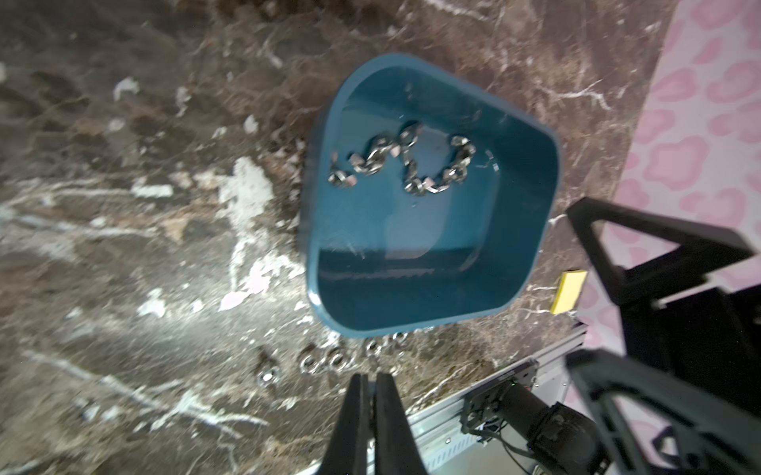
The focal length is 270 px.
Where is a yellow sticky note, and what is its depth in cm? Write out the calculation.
Pixel: (572, 281)
Opposite edges: (560, 312), (576, 270)
Span in pixels = √((576 - 560)² + (312 - 270)²) = 45 px
Physical span ≈ 8.0 cm
Distance = focal length × physical span / span in pixels = 270 × 8.0 / 45 = 48.0 cm
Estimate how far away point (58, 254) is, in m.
0.143
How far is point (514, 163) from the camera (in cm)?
27.7
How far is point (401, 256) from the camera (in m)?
0.262
